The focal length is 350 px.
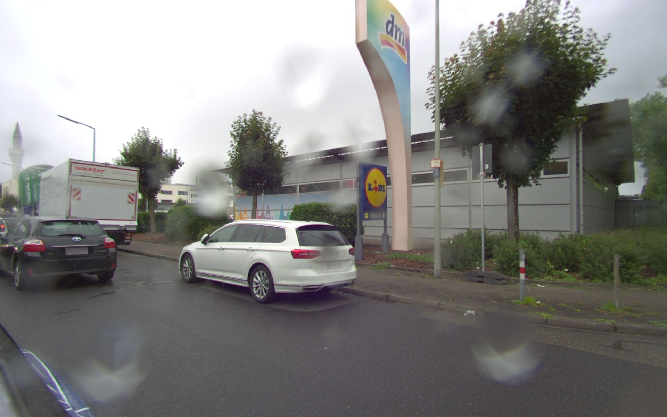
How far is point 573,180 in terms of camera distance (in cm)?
1293

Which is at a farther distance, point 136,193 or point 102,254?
point 136,193

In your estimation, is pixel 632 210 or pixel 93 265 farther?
pixel 632 210

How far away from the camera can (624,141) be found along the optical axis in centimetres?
1710

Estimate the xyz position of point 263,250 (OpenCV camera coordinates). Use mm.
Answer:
(-1152, 737, 6146)

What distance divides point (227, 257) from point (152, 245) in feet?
46.7

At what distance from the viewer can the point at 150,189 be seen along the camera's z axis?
2439 cm

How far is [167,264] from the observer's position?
11.7m

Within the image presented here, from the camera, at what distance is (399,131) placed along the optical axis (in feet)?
40.4

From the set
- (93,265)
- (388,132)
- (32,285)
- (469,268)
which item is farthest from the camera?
(388,132)

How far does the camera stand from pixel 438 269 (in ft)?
29.2

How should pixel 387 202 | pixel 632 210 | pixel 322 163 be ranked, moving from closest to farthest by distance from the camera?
pixel 387 202, pixel 322 163, pixel 632 210

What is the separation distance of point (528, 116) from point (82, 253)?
34.1ft

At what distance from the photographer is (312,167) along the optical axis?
22.1 meters

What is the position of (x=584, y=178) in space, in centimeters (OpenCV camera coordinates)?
(955, -105, 1292)

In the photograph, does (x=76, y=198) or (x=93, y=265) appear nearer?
(x=93, y=265)

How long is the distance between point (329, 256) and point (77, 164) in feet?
42.7

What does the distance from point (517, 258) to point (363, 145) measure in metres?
11.1

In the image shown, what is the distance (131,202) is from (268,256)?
1209cm

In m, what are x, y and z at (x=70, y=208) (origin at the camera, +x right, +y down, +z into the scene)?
(-10.09, 0.05, 13.55)

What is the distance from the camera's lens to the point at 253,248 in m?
6.38

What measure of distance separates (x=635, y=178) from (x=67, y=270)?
44788 mm

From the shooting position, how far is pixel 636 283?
6.73 m
